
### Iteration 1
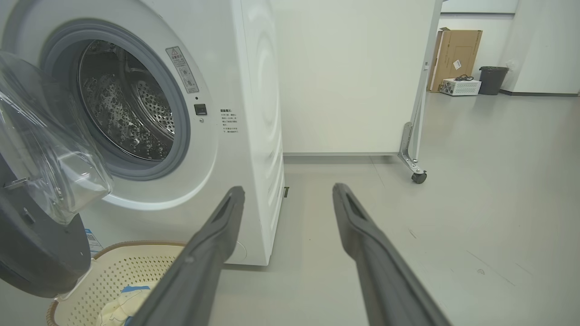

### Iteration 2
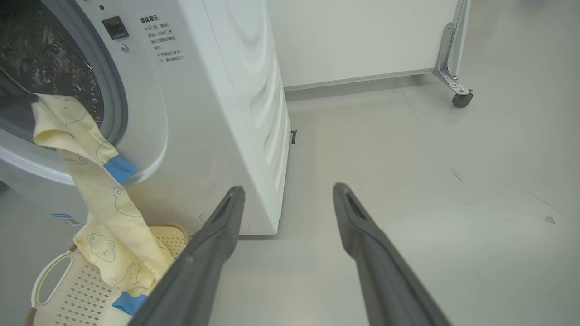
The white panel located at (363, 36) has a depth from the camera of seventy-nine centimetres.
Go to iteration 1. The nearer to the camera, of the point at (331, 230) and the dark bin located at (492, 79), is the point at (331, 230).
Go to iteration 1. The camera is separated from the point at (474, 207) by eighty-four centimetres.
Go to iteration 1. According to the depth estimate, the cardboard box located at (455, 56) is two hundred forty-nine centimetres from the camera.
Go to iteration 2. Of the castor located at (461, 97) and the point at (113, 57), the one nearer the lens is the point at (113, 57).
